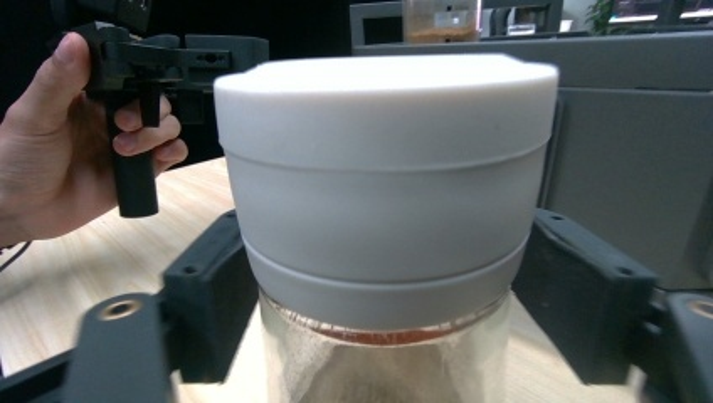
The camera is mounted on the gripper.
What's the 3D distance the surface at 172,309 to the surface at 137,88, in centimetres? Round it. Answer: about 21 centimetres
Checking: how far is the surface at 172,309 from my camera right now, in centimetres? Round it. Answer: about 7 centimetres
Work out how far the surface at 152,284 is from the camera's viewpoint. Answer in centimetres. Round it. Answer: about 23 centimetres
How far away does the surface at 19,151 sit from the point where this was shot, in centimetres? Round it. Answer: about 21 centimetres
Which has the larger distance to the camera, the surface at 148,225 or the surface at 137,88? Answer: the surface at 148,225
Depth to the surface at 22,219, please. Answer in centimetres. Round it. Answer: about 23 centimetres
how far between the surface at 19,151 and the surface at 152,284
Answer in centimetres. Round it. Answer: about 11 centimetres
